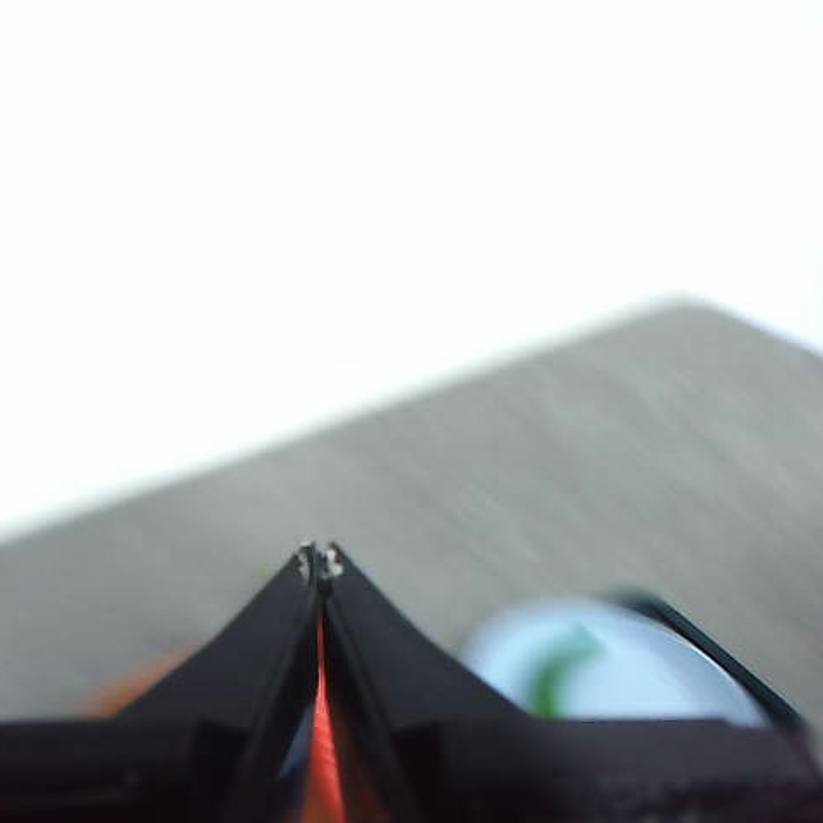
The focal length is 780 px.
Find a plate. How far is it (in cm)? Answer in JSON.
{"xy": [614, 669], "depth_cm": 60.1}
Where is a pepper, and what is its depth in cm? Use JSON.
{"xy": [559, 669], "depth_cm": 60.2}
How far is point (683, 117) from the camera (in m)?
0.947
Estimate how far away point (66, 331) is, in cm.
69.4
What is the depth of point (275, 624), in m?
0.099
